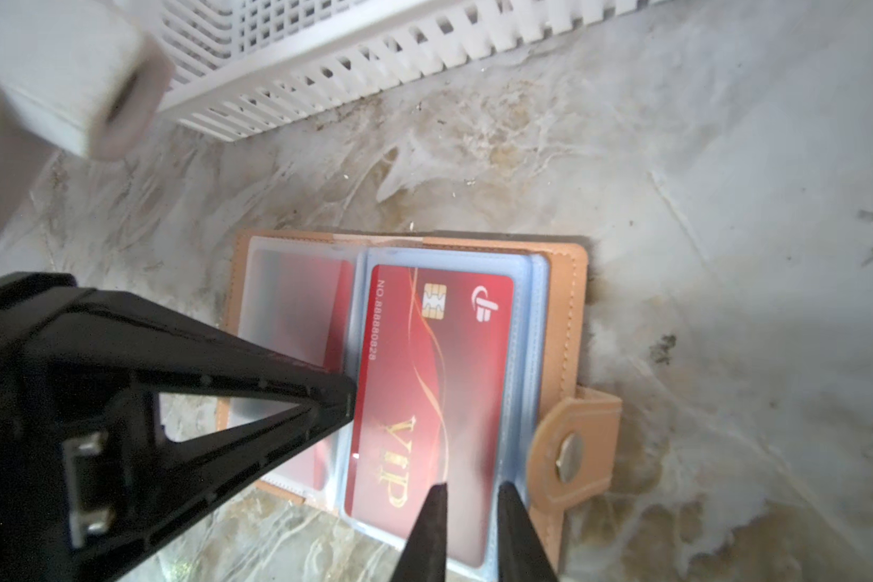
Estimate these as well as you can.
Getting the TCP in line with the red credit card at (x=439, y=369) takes 1.2 cm left and 1.6 cm up.
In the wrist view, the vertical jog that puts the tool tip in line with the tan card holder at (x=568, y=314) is 3.6 cm up.
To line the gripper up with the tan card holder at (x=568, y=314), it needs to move 2.8 cm right.
